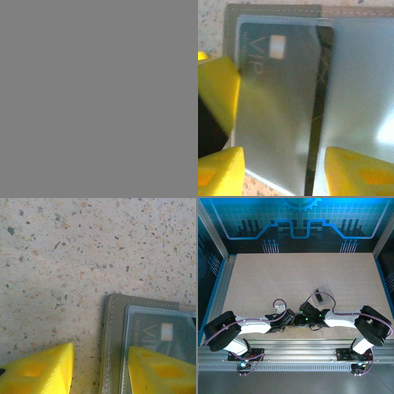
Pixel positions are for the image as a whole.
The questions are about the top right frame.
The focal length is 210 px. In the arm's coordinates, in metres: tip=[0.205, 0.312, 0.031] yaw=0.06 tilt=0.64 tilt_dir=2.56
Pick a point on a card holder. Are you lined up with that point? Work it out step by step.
Card holder: pixel (275, 8)
Spot straight below the gripper: (299, 144)
Error right in the picture: about -0.016 m
Error up in the picture: about 0.072 m
Picture right, in the arm's axes = (cos(yaw), sin(yaw)) = (cos(0.06), sin(0.06)) = (0.998, 0.060)
Picture up, in the arm's axes = (-sin(yaw), cos(yaw)) = (-0.060, 0.998)
Move = error right * picture right + error up * picture up = -0.016 * (0.998, 0.060) + 0.072 * (-0.060, 0.998) = (-0.020, 0.071) m
Target = tip + move = (0.205, 0.312) + (-0.020, 0.071) = (0.185, 0.383) m
Distance to move = sqrt((-0.020)^2 + 0.071^2) = 0.074 m
Lined up (within 0.02 m)? 0.074 >= 0.02, so no
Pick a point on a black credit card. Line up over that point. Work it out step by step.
Black credit card: pixel (269, 68)
Spot straight below the gripper: (299, 144)
Error right in the picture: about -0.017 m
Error up in the picture: about 0.040 m
Picture right, in the arm's axes = (cos(yaw), sin(yaw)) = (cos(0.06), sin(0.06)) = (0.998, 0.060)
Picture up, in the arm's axes = (-sin(yaw), cos(yaw)) = (-0.060, 0.998)
Move = error right * picture right + error up * picture up = -0.017 * (0.998, 0.060) + 0.040 * (-0.060, 0.998) = (-0.019, 0.039) m
Target = tip + move = (0.205, 0.312) + (-0.019, 0.039) = (0.186, 0.351) m
Distance to move = sqrt((-0.019)^2 + 0.039^2) = 0.043 m
Lined up before the move (within 0.02 m)? 0.043 >= 0.02, so no
